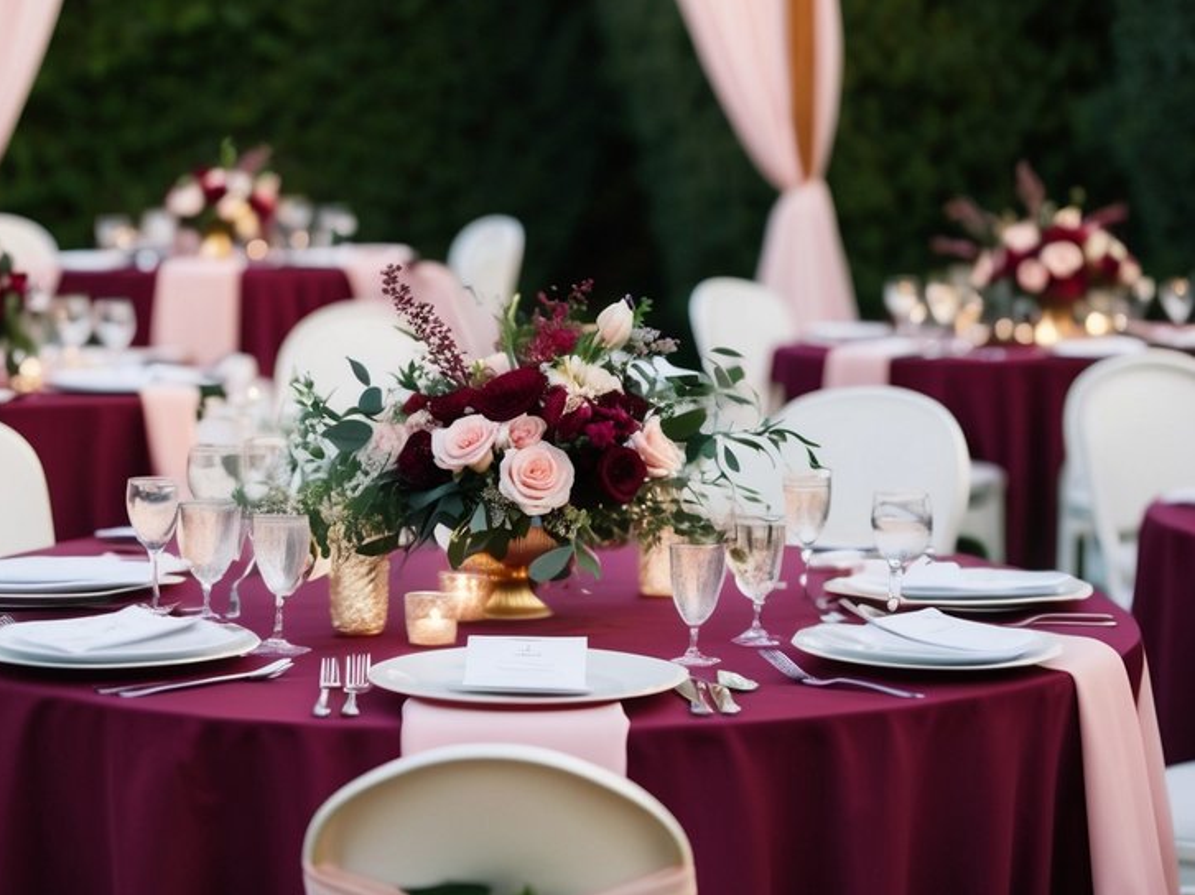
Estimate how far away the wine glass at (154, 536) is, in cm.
295.5
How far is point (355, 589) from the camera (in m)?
3.08
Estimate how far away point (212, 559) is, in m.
2.85
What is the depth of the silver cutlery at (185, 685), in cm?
278.3
